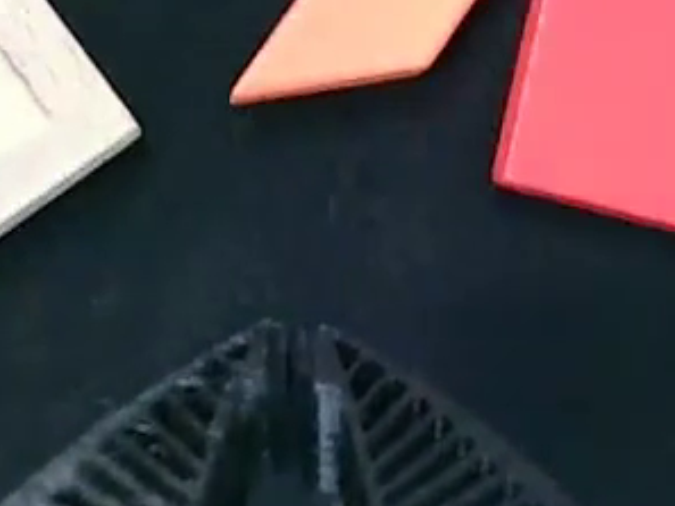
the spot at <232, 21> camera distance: 0.18m
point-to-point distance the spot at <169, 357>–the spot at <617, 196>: 0.08m
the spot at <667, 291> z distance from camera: 0.18m
